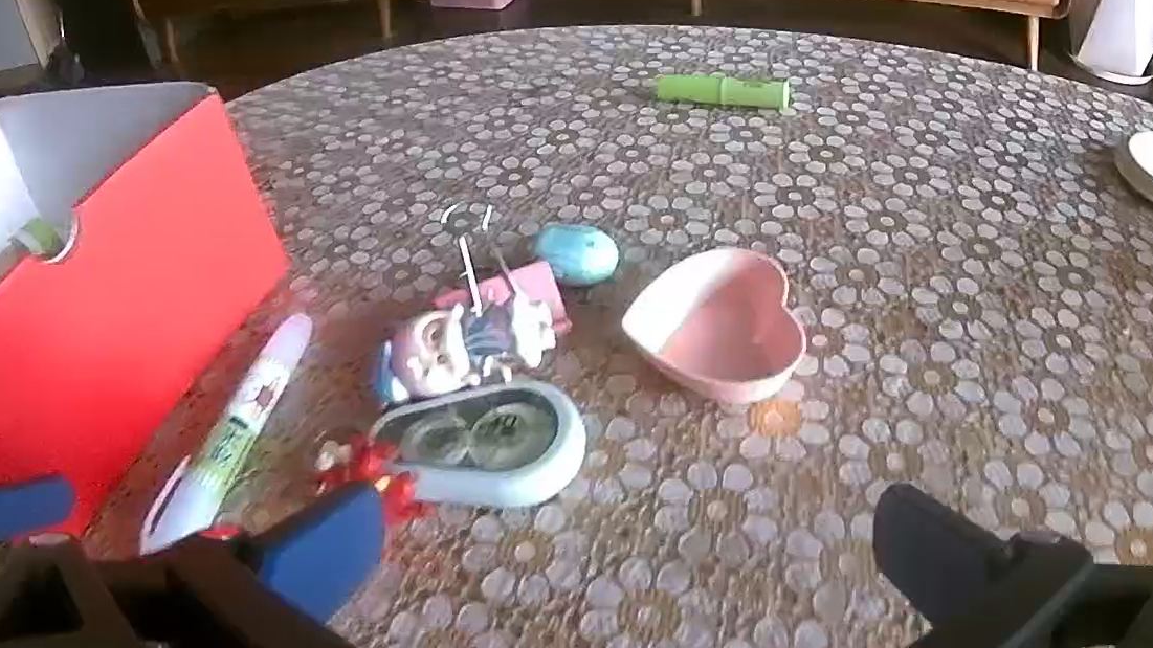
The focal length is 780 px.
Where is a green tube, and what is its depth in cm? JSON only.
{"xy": [722, 91], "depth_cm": 45.2}
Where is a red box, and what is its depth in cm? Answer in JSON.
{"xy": [59, 370], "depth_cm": 24.8}
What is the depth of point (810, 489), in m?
0.261
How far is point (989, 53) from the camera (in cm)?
153.0
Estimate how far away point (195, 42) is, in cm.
212.8
